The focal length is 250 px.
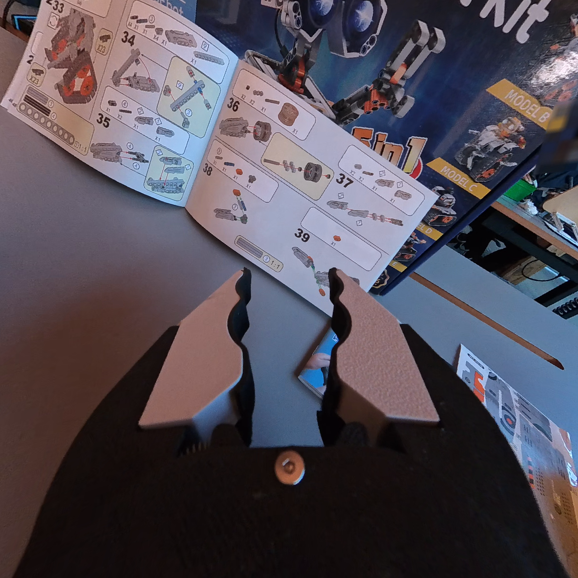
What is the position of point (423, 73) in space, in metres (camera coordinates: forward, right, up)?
(0.158, 0.084, 0.134)

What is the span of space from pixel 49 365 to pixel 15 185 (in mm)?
146

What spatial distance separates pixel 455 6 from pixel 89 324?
0.269 meters

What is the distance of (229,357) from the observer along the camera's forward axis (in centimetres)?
8.0

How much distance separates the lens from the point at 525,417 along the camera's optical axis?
245 mm

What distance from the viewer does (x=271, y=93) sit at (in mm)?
188

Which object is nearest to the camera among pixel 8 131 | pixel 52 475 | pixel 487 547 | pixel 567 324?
pixel 487 547

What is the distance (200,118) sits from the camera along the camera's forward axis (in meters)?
0.203

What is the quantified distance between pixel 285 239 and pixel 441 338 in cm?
20.5

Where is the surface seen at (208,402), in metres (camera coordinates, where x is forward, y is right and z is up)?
(0.066, -0.021, -0.030)

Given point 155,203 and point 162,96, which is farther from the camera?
point 155,203

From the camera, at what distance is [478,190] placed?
18.2 centimetres

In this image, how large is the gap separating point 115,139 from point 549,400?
50.6cm

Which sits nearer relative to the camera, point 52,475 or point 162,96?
point 52,475

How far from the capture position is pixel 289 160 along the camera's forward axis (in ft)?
0.651

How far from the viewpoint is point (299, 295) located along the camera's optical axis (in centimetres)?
22.9

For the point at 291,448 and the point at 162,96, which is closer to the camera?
the point at 291,448

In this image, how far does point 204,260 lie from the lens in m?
0.211

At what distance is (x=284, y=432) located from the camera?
15.1cm

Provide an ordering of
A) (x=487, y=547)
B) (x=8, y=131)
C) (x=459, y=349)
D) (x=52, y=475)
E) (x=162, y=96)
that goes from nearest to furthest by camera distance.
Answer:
(x=487, y=547) < (x=52, y=475) < (x=162, y=96) < (x=8, y=131) < (x=459, y=349)

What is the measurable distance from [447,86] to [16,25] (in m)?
0.498

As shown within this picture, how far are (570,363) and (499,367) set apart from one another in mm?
197

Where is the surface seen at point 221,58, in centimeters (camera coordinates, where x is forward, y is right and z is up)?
(18.6, -4.9, 16.7)
